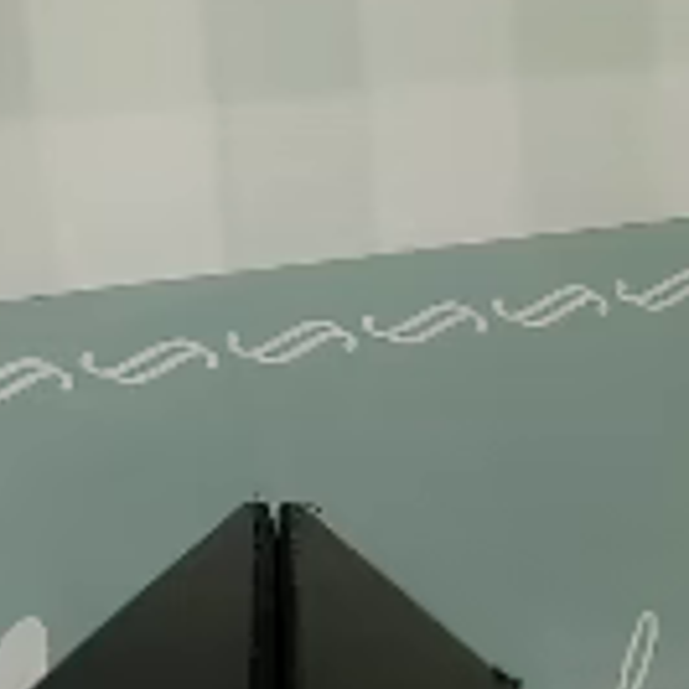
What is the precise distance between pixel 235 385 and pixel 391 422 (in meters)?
0.042

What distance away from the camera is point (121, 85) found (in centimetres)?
28.2

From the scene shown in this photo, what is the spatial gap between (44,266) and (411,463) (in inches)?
4.13

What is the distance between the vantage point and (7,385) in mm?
283

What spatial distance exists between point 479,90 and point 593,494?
0.367ft

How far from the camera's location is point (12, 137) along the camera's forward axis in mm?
276

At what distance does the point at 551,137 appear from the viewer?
1.049 feet

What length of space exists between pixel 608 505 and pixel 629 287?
0.194ft

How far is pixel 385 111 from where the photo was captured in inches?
11.98

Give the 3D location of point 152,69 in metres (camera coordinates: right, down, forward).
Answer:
(-0.044, -0.063, 0.284)

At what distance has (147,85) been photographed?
284mm

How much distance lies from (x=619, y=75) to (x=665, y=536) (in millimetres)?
126

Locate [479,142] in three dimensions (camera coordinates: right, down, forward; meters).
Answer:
(0.034, -0.051, 0.313)

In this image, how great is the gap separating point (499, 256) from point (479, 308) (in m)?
0.014

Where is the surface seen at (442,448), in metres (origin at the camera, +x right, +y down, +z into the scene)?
(0.025, 0.027, 0.321)

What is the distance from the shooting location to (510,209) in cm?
31.9

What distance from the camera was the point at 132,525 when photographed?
11.67 inches

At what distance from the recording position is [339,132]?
30.1 centimetres
